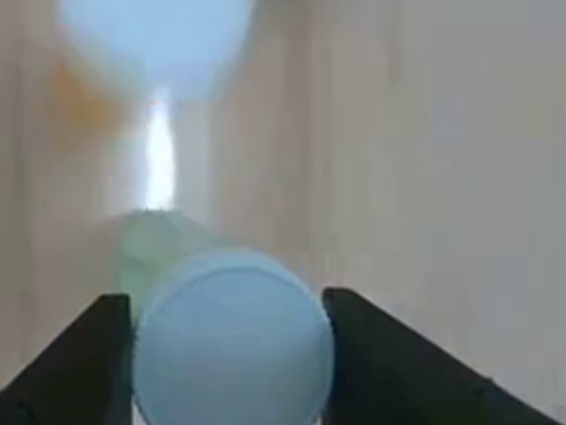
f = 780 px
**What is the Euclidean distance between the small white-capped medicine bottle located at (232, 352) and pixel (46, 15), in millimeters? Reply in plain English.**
Straight-line distance, the small white-capped medicine bottle located at (232, 352) to pixel (46, 15): 99 mm.

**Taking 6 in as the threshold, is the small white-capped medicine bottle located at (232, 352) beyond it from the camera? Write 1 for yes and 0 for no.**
0

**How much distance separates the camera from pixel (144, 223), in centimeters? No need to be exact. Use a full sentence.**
Pixel (144, 223) lies at roughly 17 cm from the camera.

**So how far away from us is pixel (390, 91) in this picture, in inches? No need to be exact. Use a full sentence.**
Pixel (390, 91) sits 7 in from the camera.

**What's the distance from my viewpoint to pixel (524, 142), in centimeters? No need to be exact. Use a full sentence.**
Pixel (524, 142) appears at a camera distance of 20 cm.

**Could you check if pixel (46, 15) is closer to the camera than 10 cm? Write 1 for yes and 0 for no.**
0

